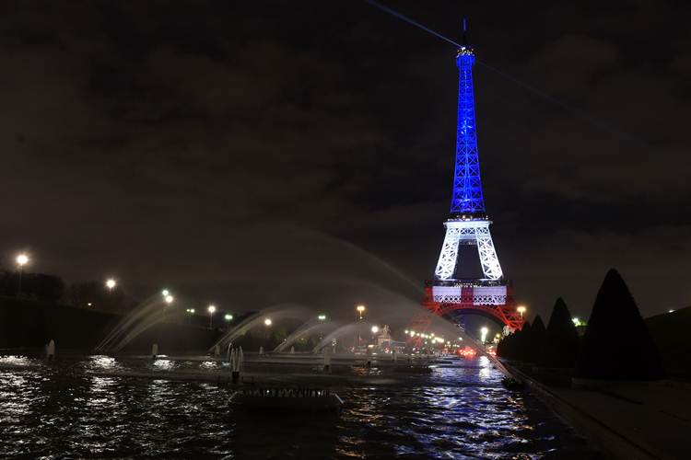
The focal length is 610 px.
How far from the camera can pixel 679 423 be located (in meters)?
13.8

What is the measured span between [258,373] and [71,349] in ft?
119

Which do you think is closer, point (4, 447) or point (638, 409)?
point (4, 447)

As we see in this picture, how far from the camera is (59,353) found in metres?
49.5

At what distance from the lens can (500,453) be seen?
12.6 m

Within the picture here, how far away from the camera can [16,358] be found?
40312 mm

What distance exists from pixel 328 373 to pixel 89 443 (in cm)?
2414

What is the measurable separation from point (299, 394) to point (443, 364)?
37000 millimetres

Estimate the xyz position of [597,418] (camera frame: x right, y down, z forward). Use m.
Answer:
(6.04, 4.51, 14.55)

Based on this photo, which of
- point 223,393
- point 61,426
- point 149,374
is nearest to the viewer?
point 61,426

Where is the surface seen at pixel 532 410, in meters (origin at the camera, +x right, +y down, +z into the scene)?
(6.03, 5.85, 19.64)

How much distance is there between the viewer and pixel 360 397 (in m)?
22.0

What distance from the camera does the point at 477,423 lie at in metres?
16.4

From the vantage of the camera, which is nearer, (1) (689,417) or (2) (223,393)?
(1) (689,417)

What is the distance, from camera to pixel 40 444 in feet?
40.1

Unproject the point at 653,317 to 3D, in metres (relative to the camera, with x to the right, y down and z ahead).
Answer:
(20.28, 5.79, 39.97)

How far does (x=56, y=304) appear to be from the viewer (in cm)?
6041

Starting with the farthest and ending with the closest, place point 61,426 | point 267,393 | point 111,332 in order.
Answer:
point 111,332
point 267,393
point 61,426

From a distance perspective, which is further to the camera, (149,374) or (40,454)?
(149,374)

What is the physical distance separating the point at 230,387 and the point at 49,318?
42.5 metres

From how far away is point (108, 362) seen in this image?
39.7 metres

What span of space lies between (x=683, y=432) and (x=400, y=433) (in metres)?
6.01

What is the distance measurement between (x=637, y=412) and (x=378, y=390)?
11.5 metres
